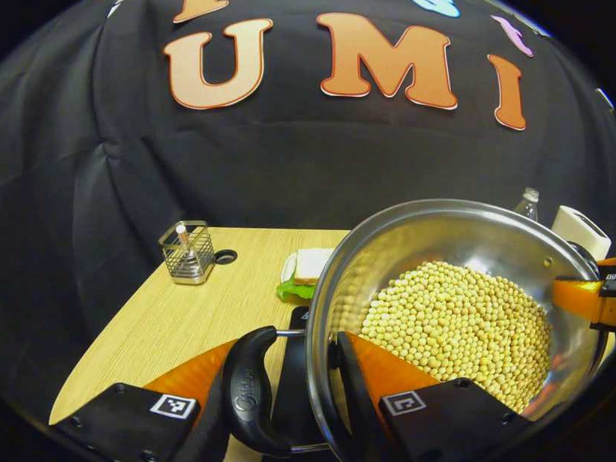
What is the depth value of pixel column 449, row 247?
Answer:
22.1 centimetres
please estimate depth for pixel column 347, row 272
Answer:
15.6 centimetres
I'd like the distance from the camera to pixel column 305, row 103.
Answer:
48.1 centimetres
